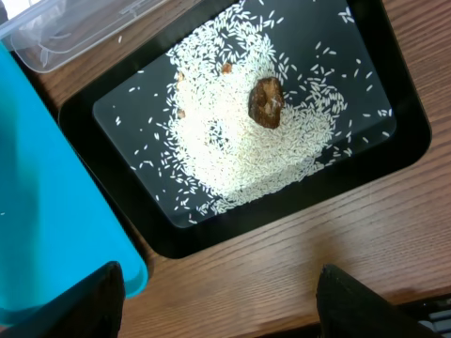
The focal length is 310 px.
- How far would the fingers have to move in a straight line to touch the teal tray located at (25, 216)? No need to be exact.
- ~37 centimetres
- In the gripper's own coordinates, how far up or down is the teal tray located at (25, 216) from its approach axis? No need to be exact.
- 14 centimetres down
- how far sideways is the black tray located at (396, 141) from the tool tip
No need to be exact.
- 15 centimetres to the right
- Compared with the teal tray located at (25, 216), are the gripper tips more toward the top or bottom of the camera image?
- bottom
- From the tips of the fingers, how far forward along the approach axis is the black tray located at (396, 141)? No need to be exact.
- ~18 centimetres
